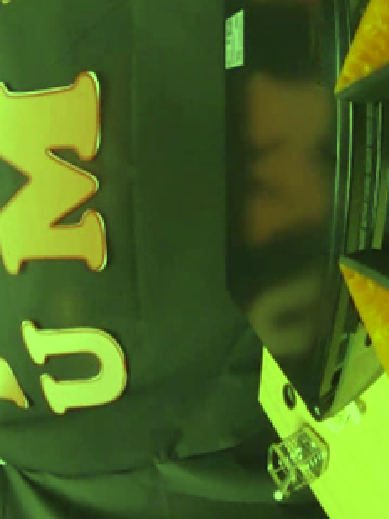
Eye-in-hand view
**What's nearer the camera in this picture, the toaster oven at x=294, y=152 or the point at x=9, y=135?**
The toaster oven at x=294, y=152

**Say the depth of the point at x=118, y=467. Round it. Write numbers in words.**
One hundred three centimetres

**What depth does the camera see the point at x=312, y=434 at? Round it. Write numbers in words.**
Sixty-three centimetres

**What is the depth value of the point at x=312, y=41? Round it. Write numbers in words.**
Seventeen centimetres

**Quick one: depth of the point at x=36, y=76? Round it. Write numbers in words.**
Fifty-three centimetres

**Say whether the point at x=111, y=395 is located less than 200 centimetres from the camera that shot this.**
Yes

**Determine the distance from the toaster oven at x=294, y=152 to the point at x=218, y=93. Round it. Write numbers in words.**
Forty-nine centimetres

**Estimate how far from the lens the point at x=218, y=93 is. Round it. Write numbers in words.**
Sixty-four centimetres

